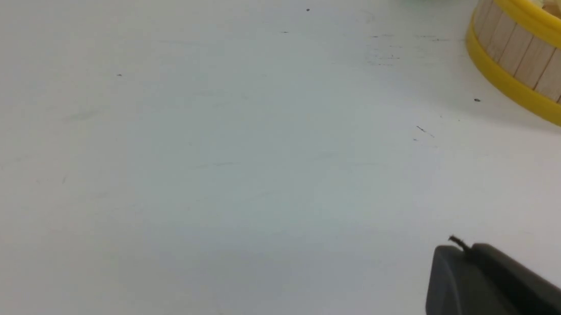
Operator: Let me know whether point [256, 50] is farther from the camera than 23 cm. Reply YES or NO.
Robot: YES
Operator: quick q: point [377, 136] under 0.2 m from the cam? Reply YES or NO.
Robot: NO
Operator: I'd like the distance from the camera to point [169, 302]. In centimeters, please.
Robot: about 22.0 cm
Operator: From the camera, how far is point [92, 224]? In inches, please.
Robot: about 9.8 in
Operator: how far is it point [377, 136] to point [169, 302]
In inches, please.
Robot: about 6.8 in
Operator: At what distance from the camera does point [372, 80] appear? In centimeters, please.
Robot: about 36.1 cm
